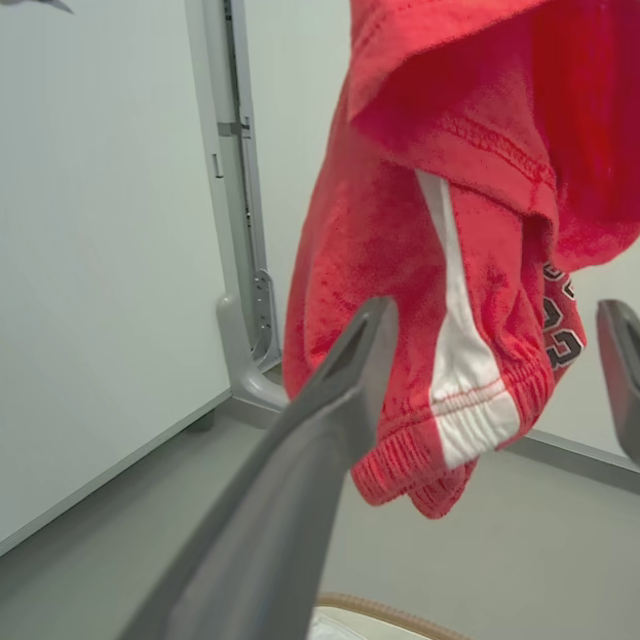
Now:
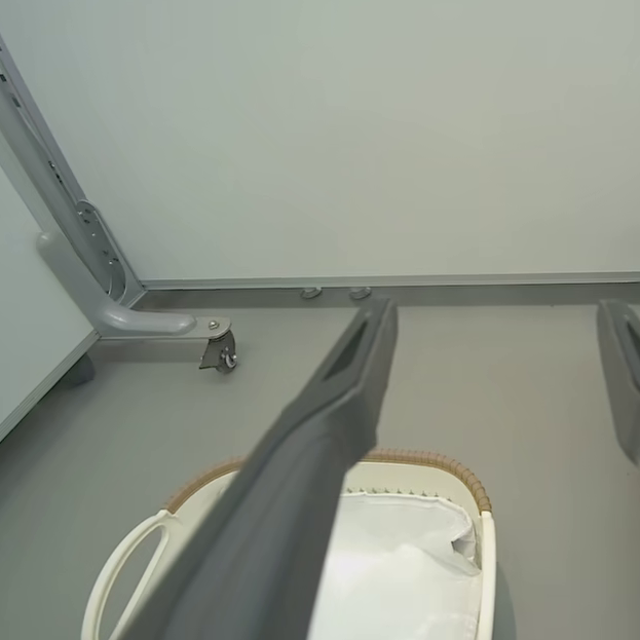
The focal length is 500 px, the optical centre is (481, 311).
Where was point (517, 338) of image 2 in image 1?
[619, 527]
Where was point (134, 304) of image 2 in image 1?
[268, 369]
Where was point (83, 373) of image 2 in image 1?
[205, 422]
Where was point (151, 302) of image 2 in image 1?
[283, 374]
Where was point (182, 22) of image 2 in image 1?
hidden
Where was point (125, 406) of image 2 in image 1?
[229, 466]
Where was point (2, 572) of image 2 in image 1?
[71, 602]
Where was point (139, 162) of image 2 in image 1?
hidden
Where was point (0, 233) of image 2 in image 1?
[193, 289]
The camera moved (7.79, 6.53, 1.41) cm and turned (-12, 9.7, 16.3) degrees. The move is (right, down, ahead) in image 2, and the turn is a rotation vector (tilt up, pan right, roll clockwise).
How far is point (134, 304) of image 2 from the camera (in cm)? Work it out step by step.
Match in image 1: (268, 369)
Lens distortion: too large to triangulate
Estimated depth ≈ 89.5 cm
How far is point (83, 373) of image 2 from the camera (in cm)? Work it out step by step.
Match in image 1: (205, 422)
Lens distortion: too large to triangulate
Estimated depth ≈ 81.5 cm
